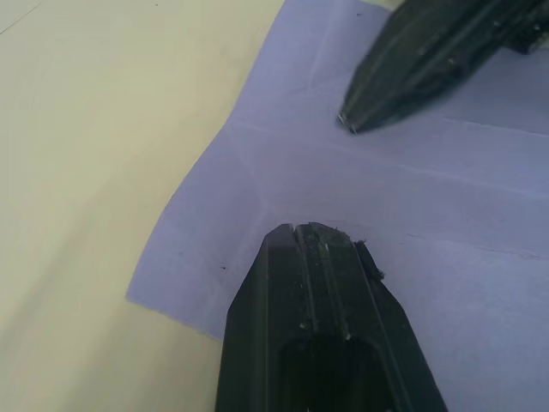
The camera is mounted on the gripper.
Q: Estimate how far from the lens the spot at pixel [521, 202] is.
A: 96 millimetres
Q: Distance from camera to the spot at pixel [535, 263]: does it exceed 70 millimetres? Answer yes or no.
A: yes
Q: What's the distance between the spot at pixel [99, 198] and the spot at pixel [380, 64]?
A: 94 millimetres
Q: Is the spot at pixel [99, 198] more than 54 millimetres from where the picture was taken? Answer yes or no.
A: yes
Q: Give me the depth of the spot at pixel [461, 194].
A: 98 millimetres
